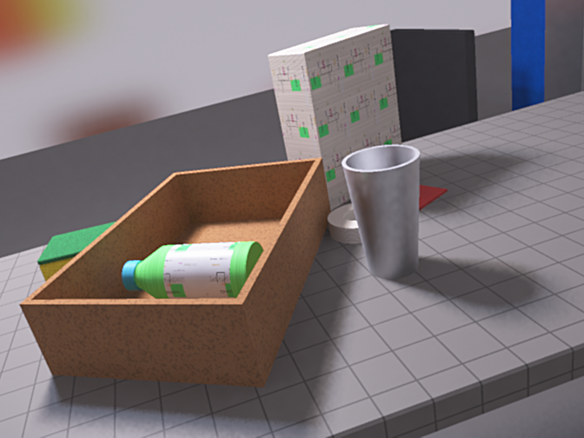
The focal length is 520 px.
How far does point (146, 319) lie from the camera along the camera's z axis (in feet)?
1.259

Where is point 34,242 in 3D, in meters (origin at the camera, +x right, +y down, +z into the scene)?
(-1.281, 0.115, 2.482)

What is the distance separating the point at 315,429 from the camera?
34.1 centimetres

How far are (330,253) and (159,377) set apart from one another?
227 mm

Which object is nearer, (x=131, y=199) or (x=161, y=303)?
(x=161, y=303)

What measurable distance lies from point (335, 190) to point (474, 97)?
155.4cm

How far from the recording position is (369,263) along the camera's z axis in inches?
19.55

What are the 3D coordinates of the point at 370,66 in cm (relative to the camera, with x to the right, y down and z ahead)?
(9.8, -19.0, 65.3)

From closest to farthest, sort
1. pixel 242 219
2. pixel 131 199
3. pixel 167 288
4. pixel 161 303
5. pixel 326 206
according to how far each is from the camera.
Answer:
pixel 161 303
pixel 167 288
pixel 326 206
pixel 242 219
pixel 131 199

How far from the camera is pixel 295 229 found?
1.603ft

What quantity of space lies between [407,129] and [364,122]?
193.4cm

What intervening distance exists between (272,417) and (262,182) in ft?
1.111

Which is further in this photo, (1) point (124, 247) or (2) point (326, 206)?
(2) point (326, 206)

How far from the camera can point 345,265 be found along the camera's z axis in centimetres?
52.7

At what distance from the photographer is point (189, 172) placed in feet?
2.168

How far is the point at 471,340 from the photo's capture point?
396 millimetres

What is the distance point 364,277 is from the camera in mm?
500
